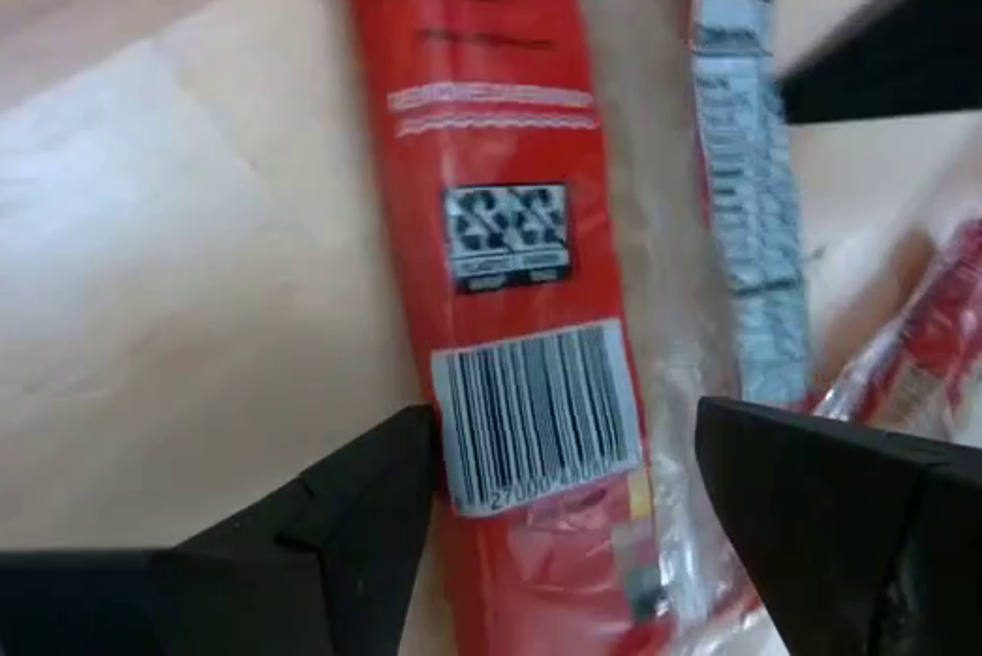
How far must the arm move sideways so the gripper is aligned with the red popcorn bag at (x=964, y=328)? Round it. 14 centimetres right
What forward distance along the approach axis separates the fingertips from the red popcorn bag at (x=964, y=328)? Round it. 9 centimetres
